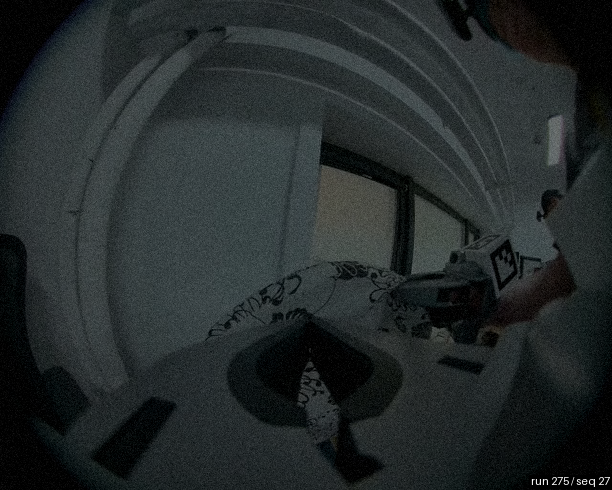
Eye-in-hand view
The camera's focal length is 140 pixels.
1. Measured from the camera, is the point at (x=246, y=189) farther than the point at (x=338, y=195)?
no
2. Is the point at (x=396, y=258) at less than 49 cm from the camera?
no
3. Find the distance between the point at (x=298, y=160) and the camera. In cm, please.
50.2
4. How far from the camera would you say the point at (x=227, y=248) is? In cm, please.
45.0
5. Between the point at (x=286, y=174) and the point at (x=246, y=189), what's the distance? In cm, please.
15.8
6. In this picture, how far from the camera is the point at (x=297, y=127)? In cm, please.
51.2
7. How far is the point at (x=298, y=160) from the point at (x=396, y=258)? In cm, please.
104.4
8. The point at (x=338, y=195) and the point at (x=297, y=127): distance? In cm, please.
53.1
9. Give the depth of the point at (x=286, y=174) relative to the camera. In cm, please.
50.4
